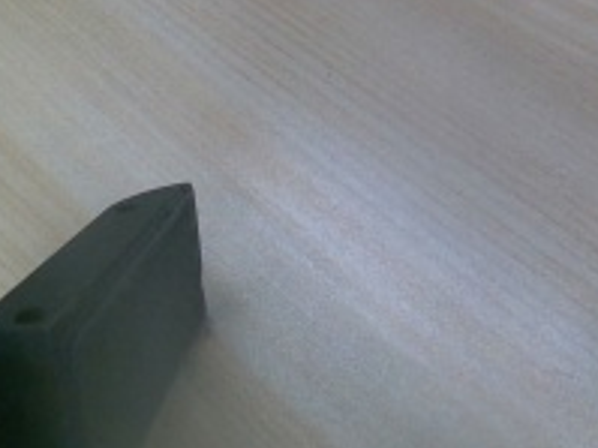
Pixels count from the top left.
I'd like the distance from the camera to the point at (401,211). ~0.112 m
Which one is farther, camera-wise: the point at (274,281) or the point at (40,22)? The point at (40,22)
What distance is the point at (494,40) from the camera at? ~0.125 m
